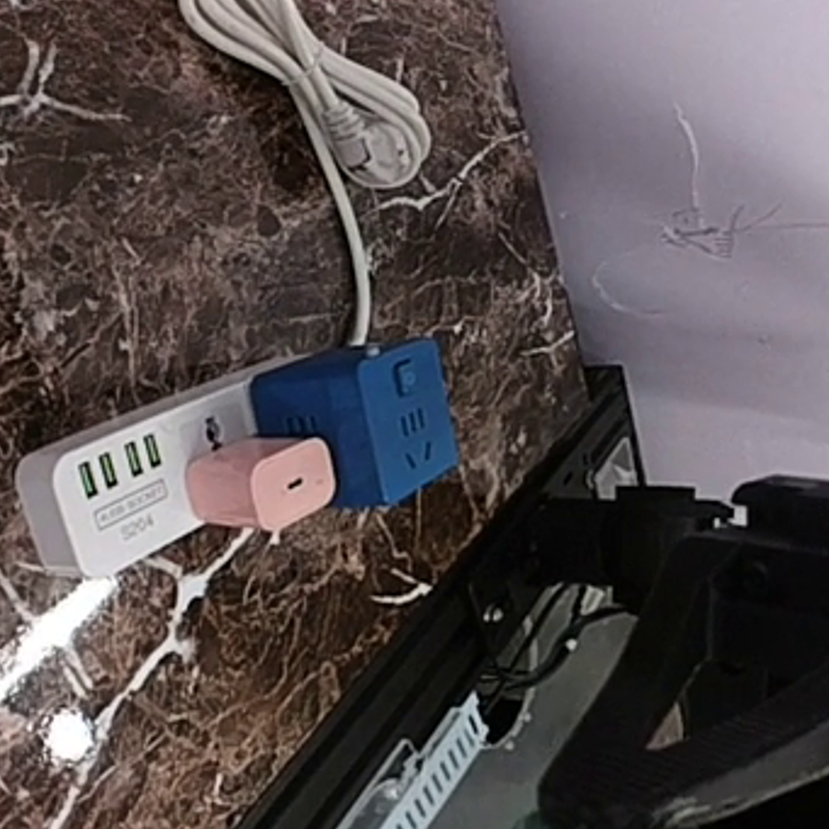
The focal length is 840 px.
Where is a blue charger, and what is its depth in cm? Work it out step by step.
Pixel: (375, 402)
Edge pixels: (341, 352), (370, 507)
Apparent size = sqrt((370 - 341)^2 + (507 - 352)^2) = 158 px
Real size ≈ 6.2 cm
Depth = focal length * real size / apparent size = 840 * 6.2 / 158 = 33.0 cm
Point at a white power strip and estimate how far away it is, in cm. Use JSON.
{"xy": [105, 494], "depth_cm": 27.6}
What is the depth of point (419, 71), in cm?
46.5
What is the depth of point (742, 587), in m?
0.154
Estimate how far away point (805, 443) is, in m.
0.721
